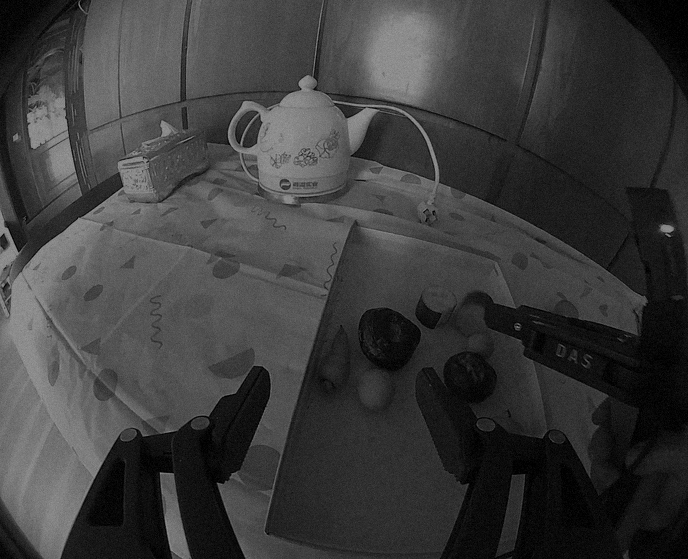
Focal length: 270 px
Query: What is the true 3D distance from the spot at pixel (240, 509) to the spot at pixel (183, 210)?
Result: 399 millimetres
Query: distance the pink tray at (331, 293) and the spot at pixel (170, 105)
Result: 731 millimetres
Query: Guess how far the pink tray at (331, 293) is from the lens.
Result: 212 millimetres
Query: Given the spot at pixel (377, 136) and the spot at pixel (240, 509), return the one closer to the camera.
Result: the spot at pixel (240, 509)
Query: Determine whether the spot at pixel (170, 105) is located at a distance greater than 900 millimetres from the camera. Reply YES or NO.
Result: NO
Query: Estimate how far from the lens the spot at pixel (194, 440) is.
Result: 61 millimetres
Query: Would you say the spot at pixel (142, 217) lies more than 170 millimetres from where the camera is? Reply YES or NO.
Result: YES
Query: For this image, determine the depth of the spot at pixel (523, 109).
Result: 288 millimetres
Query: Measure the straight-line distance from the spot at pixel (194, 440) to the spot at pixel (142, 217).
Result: 423 millimetres
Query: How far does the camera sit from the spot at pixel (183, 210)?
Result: 344 millimetres
